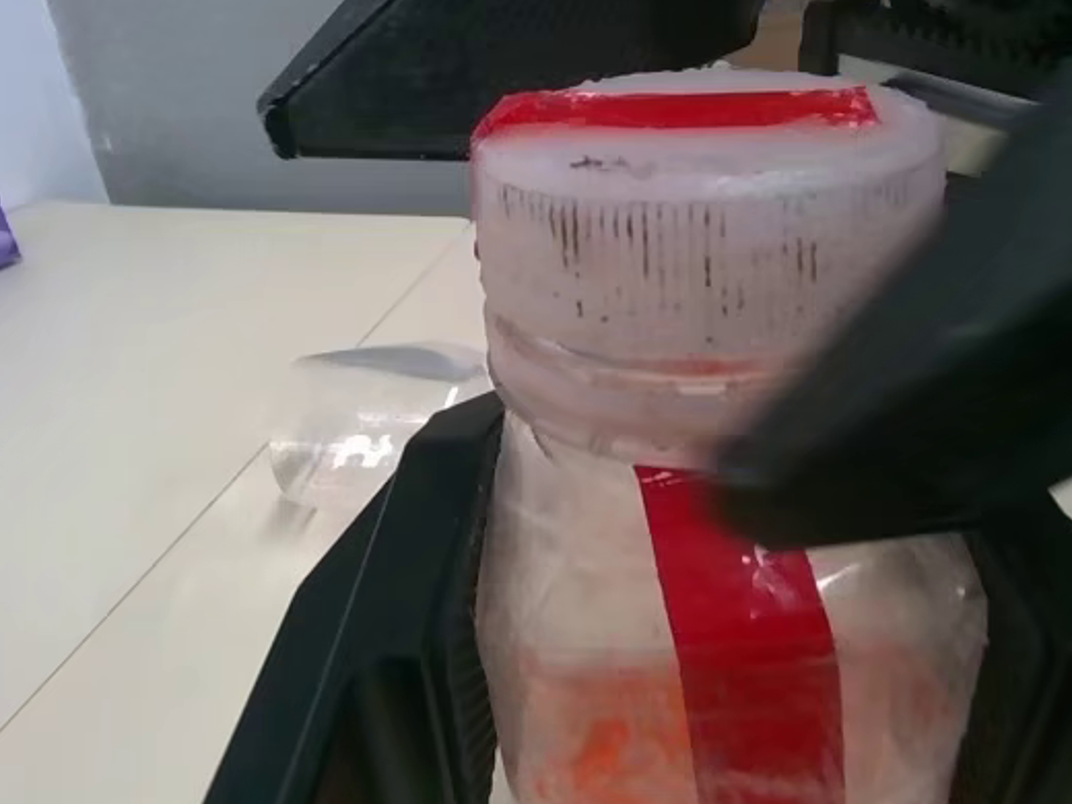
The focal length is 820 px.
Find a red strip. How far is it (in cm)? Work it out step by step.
Location: (753, 644)
Endpoints: (679, 659), (829, 631)
Size in pixels = sqrt((829 - 679)^2 + (659 - 631)^2) = 153 px
Real size ≈ 1.1 cm
Distance = focal length * real size / size in pixels = 820 * 1.1 / 153 = 5.9 cm
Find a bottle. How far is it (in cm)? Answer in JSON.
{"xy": [681, 227], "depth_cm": 5.6}
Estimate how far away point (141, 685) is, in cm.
25.4
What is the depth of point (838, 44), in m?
0.11
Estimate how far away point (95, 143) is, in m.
0.76
